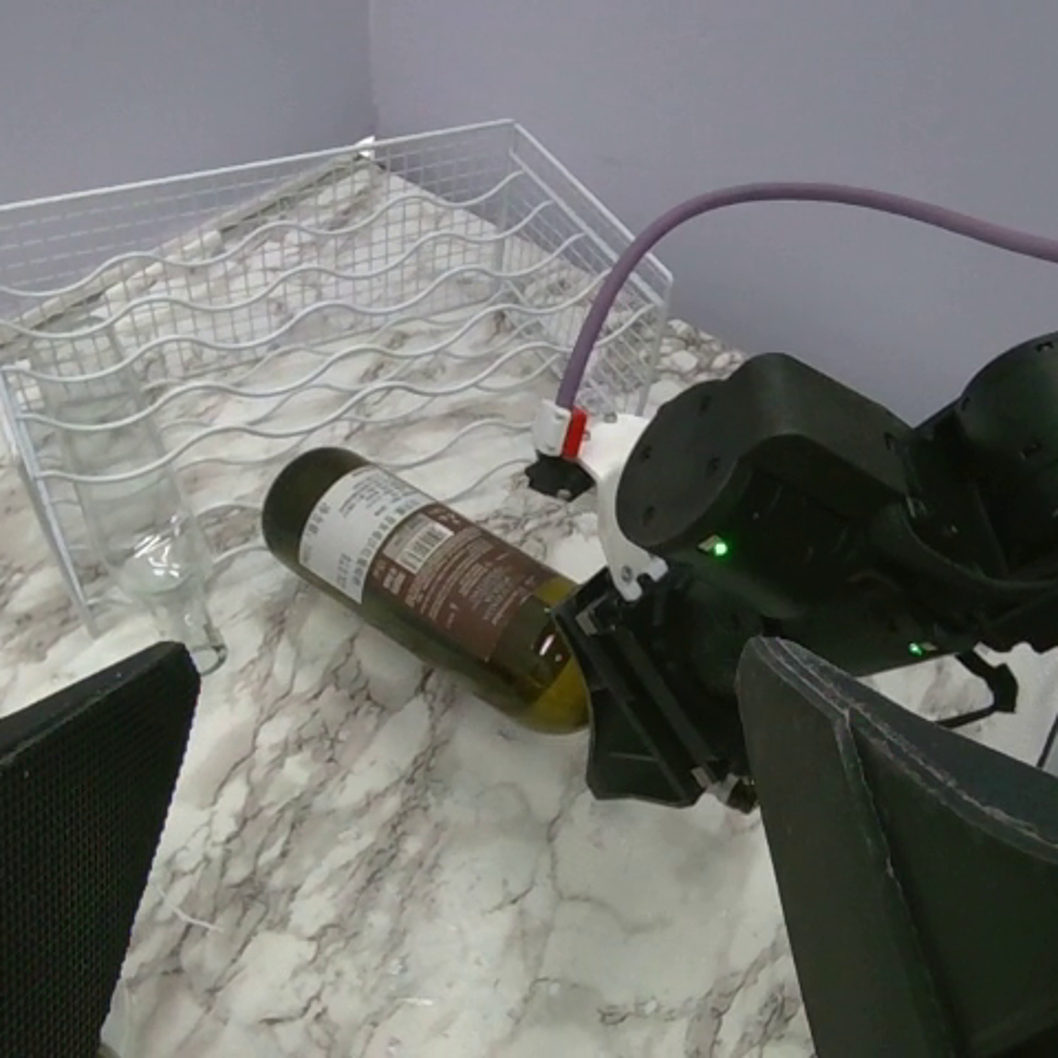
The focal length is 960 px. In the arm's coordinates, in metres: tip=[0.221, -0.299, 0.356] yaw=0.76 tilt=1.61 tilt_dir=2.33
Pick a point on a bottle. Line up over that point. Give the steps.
Bottle: pixel (441, 585)
Spot straight below the gripper: below the picture
Offset right in the picture ≈ 0.002 m
Offset up in the picture ≈ 0.205 m
Picture right, in the arm's axes = (cos(yaw), sin(yaw)) = (cos(0.76), sin(0.76)) = (0.725, 0.689)
Picture up, in the arm's axes = (-sin(yaw), cos(yaw)) = (-0.689, 0.725)
Move = offset right × picture right + offset up × picture up = 0.002 × (0.725, 0.689) + 0.205 × (-0.689, 0.725) = (-0.140, 0.150) m
Target = tip + move = (0.221, -0.299) + (-0.140, 0.150) = (0.081, -0.149) m
Distance to move = √((-0.140)² + 0.150²) = 0.205 m
Lined up to begin with (within 0.02 m)? 0.205 ≥ 0.02, so no
